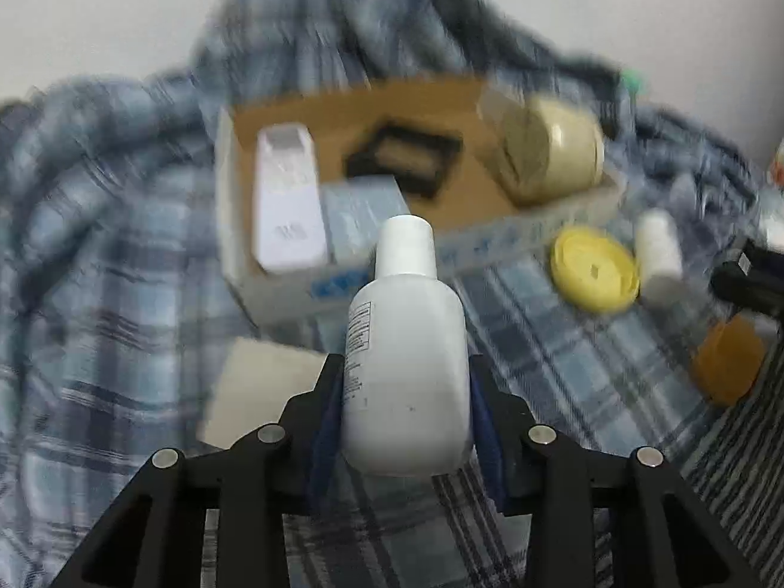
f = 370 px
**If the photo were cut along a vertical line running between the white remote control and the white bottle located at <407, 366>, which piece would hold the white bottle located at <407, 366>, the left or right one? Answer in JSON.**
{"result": "right"}

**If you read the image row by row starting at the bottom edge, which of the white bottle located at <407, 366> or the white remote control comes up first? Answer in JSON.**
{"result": "the white bottle"}

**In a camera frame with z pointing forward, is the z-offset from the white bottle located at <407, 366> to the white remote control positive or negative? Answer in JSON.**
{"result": "positive"}

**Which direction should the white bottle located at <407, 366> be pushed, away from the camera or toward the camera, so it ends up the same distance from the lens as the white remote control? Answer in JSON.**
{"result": "away from the camera"}

